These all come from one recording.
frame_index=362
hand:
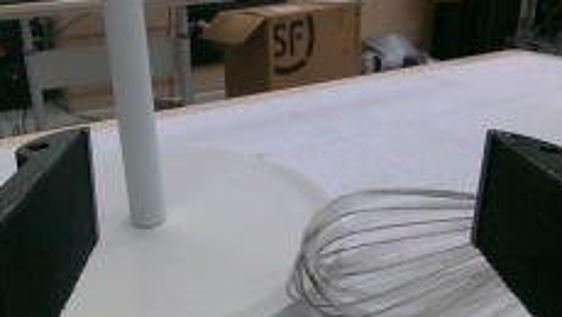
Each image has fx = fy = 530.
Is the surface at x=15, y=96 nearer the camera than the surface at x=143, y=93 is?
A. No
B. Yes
A. No
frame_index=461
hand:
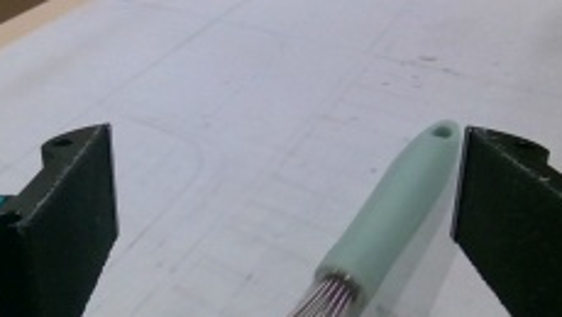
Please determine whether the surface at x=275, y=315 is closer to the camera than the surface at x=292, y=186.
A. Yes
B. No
A. Yes
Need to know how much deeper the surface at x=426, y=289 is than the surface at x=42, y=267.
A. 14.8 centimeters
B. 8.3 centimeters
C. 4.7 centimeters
A. 14.8 centimeters
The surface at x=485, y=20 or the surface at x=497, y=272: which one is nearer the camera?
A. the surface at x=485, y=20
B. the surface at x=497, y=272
B. the surface at x=497, y=272
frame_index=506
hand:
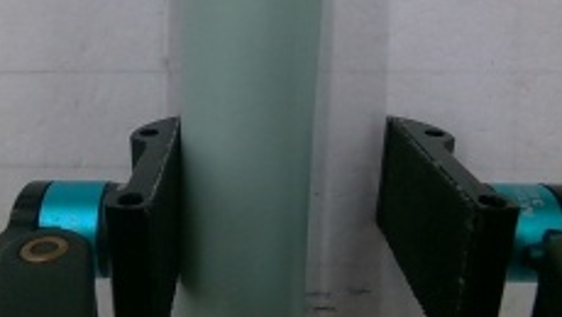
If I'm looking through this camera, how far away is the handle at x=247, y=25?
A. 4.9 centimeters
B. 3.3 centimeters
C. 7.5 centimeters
C. 7.5 centimeters
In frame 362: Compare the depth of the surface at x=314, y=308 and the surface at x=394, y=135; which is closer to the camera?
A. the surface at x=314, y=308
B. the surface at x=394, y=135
A. the surface at x=314, y=308
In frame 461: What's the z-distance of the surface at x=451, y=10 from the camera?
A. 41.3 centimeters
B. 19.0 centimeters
A. 41.3 centimeters
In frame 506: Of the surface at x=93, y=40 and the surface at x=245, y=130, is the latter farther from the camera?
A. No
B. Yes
A. No
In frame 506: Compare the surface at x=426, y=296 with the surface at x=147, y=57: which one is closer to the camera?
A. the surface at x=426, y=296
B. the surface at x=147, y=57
A. the surface at x=426, y=296
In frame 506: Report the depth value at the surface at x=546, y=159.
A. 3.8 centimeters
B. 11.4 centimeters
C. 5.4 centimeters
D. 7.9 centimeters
B. 11.4 centimeters
